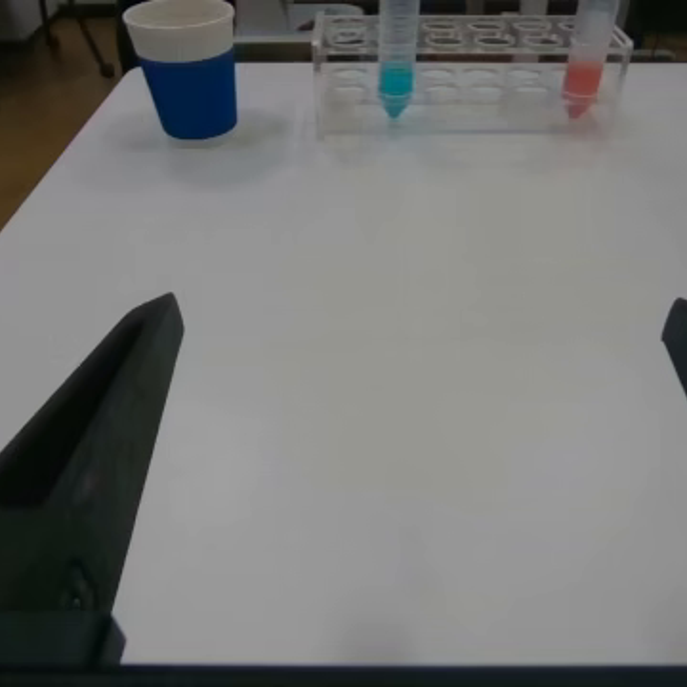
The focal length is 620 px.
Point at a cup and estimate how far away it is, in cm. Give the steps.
Location: (180, 29)
Edges: (143, 71), (232, 69)
Size in the image = sqrt((232 - 143)**2 + (71 - 69)**2) = 89 px
Physical size ~ 6.3 cm
Distance from the camera = focal length * physical size / size in the image = 620 * 6.3 / 89 = 43.9 cm
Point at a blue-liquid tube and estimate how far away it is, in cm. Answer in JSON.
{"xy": [399, 48], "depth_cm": 46.0}
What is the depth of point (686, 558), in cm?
23.8
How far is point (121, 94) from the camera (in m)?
0.553
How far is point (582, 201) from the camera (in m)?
0.426
